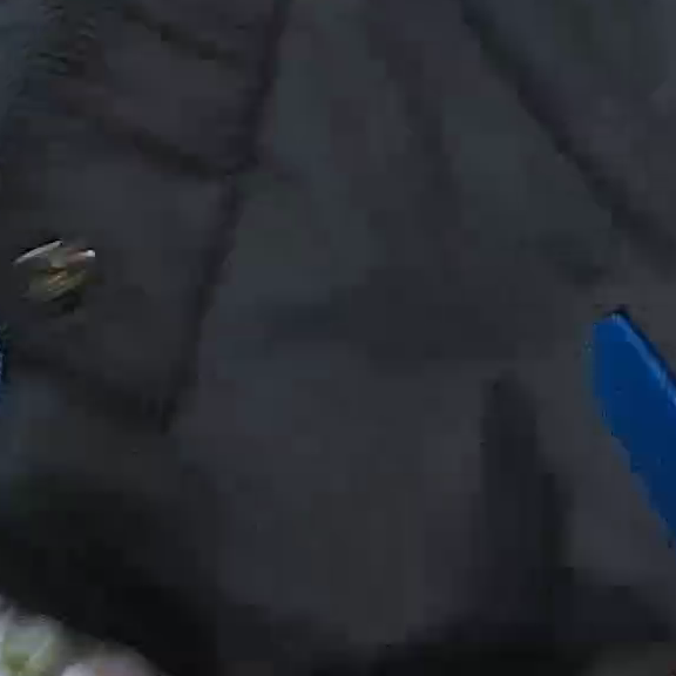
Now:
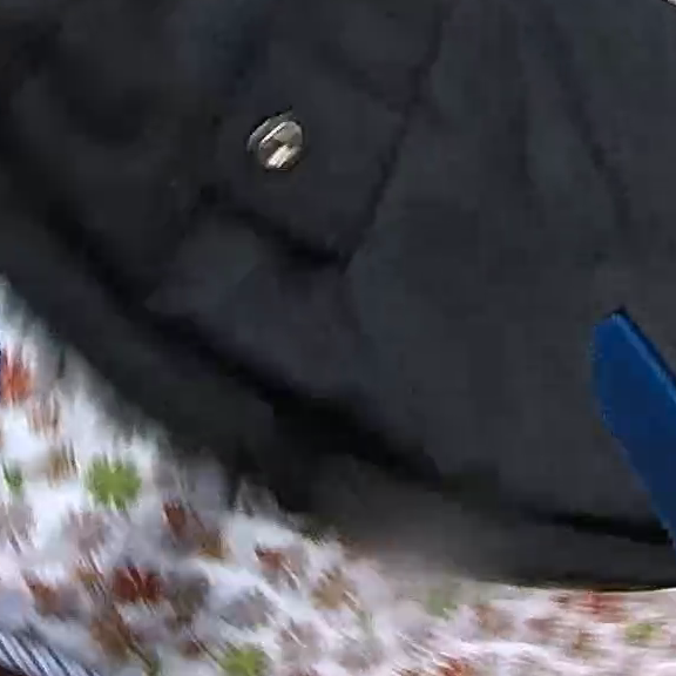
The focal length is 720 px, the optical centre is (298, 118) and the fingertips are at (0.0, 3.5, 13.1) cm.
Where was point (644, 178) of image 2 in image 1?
[650, 144]
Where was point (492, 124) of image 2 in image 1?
[380, 148]
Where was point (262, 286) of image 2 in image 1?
[69, 459]
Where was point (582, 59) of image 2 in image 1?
[510, 18]
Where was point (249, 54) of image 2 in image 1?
out of view
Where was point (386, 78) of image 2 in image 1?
[198, 138]
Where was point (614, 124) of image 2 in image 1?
[582, 88]
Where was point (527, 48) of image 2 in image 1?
[420, 28]
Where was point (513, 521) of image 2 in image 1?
[525, 612]
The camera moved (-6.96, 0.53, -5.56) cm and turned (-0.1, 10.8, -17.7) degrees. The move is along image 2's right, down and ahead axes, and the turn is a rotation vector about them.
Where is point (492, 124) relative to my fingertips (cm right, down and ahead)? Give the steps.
In image 1: (380, 148)
Lens distortion: small
Corrected for the turn = (380, 148) rotated by (0.1, -10.8, 17.7) degrees = (233, 149)
Shift in x = 233 - 492 = -259 px
Pixels from centre = 233 - 298 = -65 px
Depth = (focal length · move right - pixels from centre · move ahead) / shift = (720 · (-6.96) - (-65) · (-5.56)) / (-259) = (-5011.2 - 361.4) / (-259) = -5372.6 / (-259) = 20.7 cm
Right of the camera = (x - centre x) · depth / focal length = (492 - 298) · 20.7 / 720 = 5.6 cm
Down from the camera = (y - centre y) · depth / focal length = (124 - 118) · 20.7 / 720 = 0.2 cm
Offset = (right, down, depth) - fingertips = (5.6, 0.2, 20.7) - (0.0, 3.5, 13.1) = (5.6, -3.3, 7.6) cm
Between the fingers? no
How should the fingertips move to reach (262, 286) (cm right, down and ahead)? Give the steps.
In image 1: (69, 459)
Lens distortion: significant, but it mostly cancels in the depth
Corrected for the turn = (69, 459) rotated by (0.1, -10.8, 17.7) degrees = (-196, 375)
Shift in x = -196 - 262 = -458 px
Pixels from centre = -196 - 298 = -494 px
Depth = (focal length · move right - pixels from centre · move ahead) / shift = (720 · (-6.96) - (-494) · (-5.56)) / (-458) = (-5011.2 - 2746.64) / (-458) = -7757.84 / (-458) = 16.9 cm
Right of the camera = (x - centre x) · depth / focal length = (262 - 298) · 16.9 / 720 = -0.8 cm
Down from the camera = (y - centre y) · depth / focal length = (286 - 118) · 16.9 / 720 = 3.9 cm
Offset = (right, down, depth) - fingertips = (-0.8, 3.9, 16.9) - (0.0, 3.5, 13.1) = (-0.8, 0.4, 3.8) cm
Between the fingers? no
